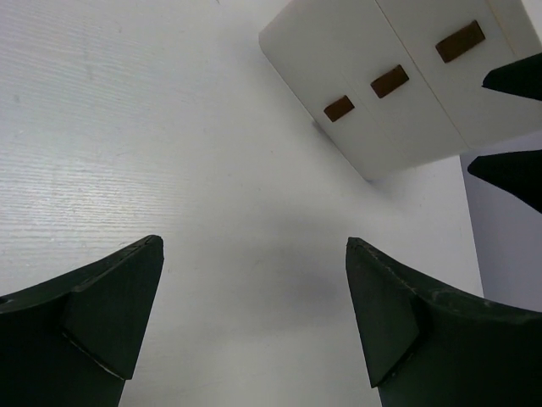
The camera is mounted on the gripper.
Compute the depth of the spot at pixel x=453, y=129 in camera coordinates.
Roughly 37.3 centimeters.
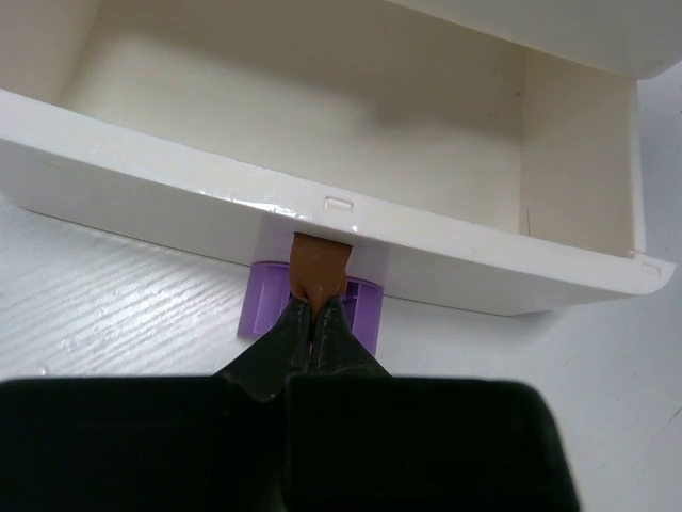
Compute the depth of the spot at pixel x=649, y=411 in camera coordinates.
Roughly 23.0 centimeters.
